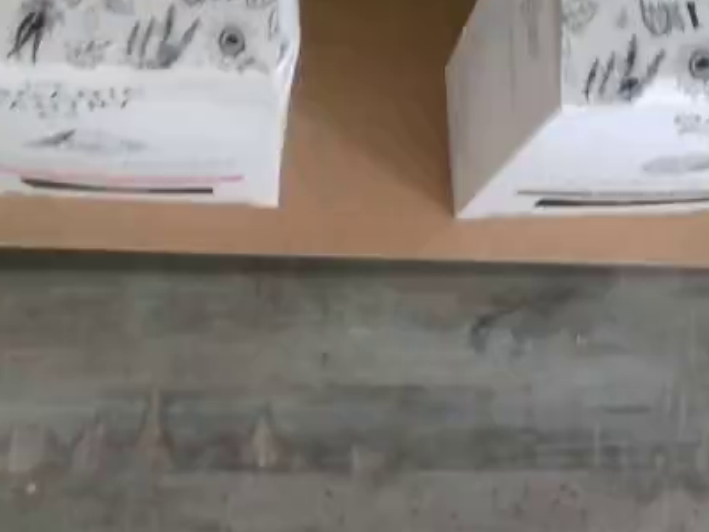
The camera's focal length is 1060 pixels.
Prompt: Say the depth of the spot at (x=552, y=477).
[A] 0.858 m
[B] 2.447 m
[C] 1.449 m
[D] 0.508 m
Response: D

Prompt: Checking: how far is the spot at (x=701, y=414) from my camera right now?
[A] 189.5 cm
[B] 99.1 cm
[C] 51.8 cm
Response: C

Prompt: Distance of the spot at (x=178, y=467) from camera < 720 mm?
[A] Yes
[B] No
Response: A

